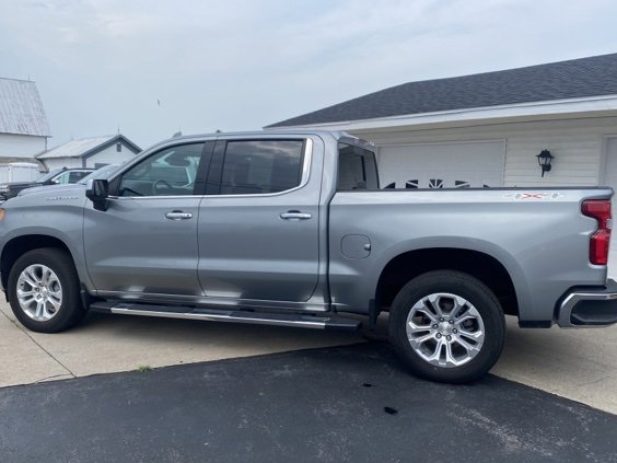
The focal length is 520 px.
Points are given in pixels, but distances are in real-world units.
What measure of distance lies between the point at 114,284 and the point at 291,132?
7.09 ft

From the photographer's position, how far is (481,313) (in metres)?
3.88

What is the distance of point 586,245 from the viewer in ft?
12.0

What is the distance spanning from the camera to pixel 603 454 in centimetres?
306

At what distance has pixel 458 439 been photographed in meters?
3.22

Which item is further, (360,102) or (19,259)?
(360,102)

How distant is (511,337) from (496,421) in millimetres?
2000

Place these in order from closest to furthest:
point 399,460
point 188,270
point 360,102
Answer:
point 399,460 < point 188,270 < point 360,102

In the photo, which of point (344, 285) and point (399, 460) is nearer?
point (399, 460)

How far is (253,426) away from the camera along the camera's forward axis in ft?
10.9

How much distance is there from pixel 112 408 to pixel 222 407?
75 cm

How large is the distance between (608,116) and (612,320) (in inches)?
194

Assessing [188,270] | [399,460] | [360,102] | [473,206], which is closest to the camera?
[399,460]

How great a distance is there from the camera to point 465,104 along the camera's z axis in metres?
8.51

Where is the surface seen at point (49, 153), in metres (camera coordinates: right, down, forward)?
(-18.53, -5.57, 37.08)

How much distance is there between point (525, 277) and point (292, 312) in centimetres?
187

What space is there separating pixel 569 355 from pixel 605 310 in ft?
4.06

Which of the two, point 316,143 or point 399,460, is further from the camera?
point 316,143

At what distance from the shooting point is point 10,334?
16.5ft

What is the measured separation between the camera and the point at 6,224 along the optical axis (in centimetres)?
507

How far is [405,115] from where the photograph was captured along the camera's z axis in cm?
904

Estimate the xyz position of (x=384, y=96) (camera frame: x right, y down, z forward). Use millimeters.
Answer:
(1758, -3112, 12003)

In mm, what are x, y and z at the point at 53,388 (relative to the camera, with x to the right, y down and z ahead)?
(-1902, 1164, 3852)
